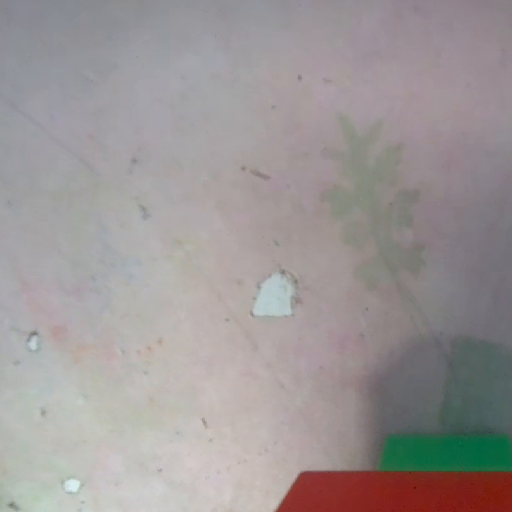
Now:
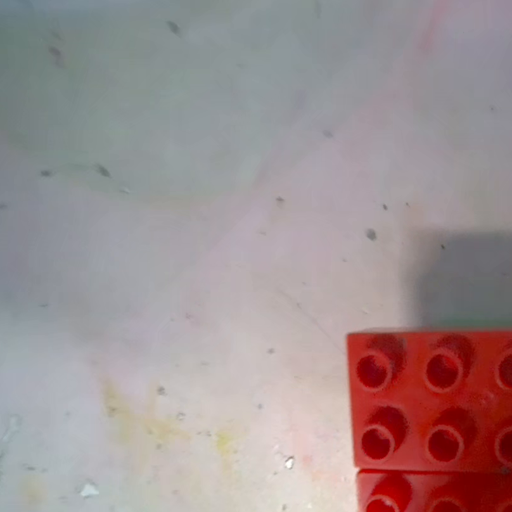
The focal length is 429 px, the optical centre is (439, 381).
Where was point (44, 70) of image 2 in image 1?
out of view
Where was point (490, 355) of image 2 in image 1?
moved
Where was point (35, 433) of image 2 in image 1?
out of view
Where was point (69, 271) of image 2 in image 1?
out of view
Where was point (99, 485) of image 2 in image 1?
out of view
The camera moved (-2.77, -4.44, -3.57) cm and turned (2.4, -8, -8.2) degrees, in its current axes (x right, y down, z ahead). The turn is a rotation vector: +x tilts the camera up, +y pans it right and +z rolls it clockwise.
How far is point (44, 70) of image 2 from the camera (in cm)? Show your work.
In image 1: out of view, so can't triangulate
Depth by eye ≈ 13.9 cm
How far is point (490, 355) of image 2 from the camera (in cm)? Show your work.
In image 1: it moved, so can't triangulate
Depth by eye ≈ 9.7 cm
